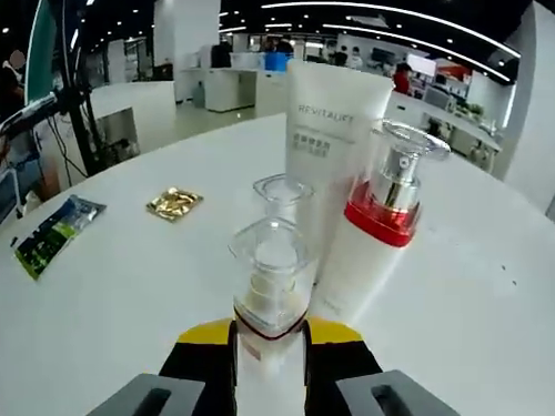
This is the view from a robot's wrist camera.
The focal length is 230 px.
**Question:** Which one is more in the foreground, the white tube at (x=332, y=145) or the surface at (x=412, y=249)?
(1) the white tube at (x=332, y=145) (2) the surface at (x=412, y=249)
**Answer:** 1

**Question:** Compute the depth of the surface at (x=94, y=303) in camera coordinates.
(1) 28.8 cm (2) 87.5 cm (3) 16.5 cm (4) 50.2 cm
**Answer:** 3

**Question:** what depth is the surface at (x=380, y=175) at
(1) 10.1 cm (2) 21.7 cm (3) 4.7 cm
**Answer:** 1

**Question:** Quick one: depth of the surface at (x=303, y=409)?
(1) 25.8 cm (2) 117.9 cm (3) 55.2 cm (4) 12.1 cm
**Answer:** 4

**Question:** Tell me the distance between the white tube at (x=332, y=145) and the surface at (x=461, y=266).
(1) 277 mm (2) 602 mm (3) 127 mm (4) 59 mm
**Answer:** 1

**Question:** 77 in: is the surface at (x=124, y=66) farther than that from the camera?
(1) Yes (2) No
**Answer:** 1

